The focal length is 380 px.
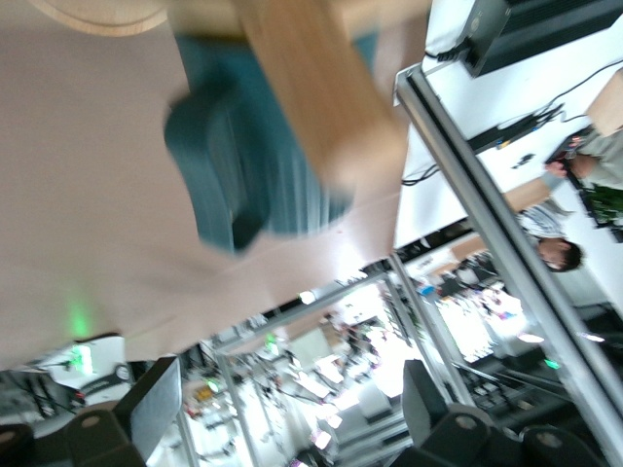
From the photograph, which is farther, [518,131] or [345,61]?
[518,131]

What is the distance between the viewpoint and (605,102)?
989 mm

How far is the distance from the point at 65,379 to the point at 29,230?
74.2 centimetres

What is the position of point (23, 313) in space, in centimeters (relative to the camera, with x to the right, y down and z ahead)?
(-58.0, 15.2, 74.6)

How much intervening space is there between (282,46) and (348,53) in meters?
0.02

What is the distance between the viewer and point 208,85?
13.3cm

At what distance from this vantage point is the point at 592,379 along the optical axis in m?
0.41

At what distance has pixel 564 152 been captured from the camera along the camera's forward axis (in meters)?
1.34

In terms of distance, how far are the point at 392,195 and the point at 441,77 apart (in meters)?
0.44

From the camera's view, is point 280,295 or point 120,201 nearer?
point 120,201

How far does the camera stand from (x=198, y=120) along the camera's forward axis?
0.13 m

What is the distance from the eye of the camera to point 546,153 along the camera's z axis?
1.31 m

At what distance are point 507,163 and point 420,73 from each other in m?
0.83

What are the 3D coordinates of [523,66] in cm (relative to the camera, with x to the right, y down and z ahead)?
(38.9, -31.9, 69.8)

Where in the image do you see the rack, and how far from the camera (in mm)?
(311, 92), 94 mm

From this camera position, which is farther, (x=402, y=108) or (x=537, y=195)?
(x=537, y=195)

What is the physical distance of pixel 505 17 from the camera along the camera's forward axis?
0.46 metres

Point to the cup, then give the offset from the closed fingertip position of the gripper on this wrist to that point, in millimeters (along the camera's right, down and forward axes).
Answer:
[248, 161], offset (-14, -91, -24)

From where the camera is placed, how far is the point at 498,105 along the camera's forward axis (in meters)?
0.81
